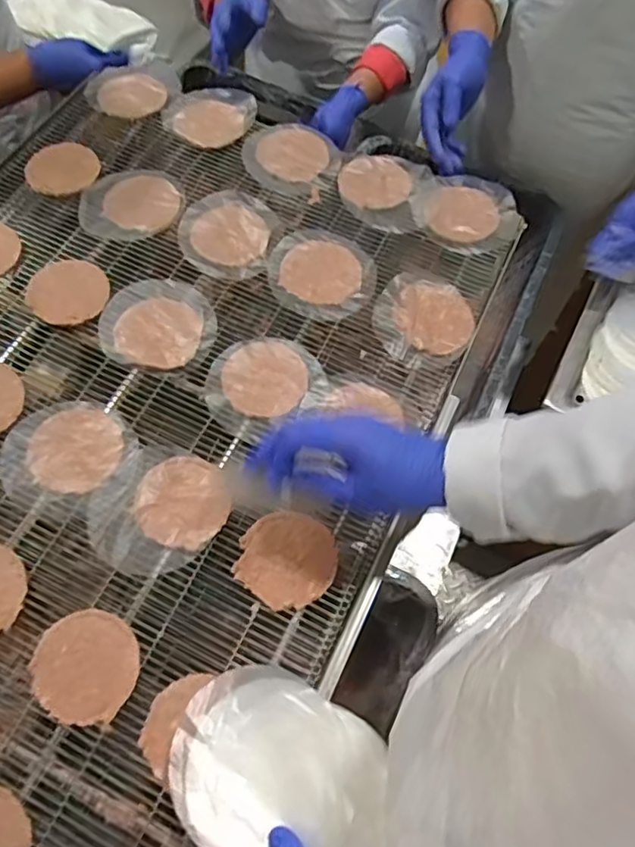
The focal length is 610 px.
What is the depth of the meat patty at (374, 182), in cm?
73.2
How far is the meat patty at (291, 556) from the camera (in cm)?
54.4
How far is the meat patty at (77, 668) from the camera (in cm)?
50.1
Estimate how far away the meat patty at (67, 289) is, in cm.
65.8
